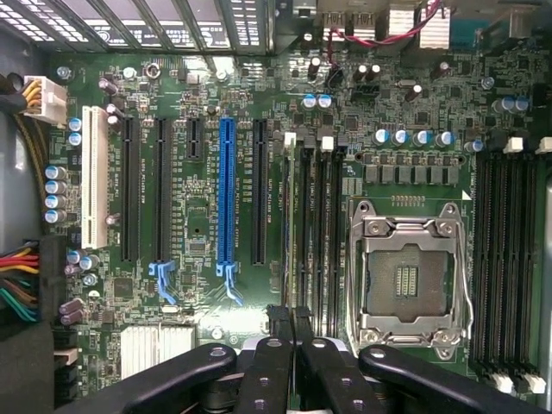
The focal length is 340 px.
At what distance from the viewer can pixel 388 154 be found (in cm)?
21.5

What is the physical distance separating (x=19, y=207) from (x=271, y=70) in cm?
17.3

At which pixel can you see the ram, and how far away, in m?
(287, 234), 0.216 m

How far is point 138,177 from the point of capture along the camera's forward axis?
8.41 inches

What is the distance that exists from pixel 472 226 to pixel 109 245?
23.3cm

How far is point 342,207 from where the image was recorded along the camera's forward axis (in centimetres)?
21.6

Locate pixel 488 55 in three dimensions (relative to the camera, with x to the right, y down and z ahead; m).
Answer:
(0.137, -0.099, 0.215)

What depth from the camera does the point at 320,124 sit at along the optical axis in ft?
0.71

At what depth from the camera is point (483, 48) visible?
0.21 m

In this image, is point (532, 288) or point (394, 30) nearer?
point (394, 30)

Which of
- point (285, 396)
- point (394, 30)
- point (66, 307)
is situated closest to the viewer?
point (285, 396)

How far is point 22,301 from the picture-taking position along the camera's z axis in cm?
18.4

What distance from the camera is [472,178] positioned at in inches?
8.54

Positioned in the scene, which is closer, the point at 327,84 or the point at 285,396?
the point at 285,396

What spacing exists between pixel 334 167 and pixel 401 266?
0.08 m

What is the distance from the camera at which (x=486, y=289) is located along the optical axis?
0.22 m

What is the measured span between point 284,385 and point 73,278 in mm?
186

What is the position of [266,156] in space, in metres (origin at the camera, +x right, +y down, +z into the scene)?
(-0.005, -0.034, 0.213)
